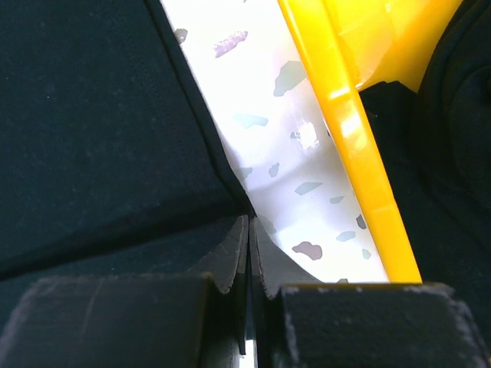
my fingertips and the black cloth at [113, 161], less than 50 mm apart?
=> no
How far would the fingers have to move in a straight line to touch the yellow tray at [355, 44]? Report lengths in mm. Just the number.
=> 98
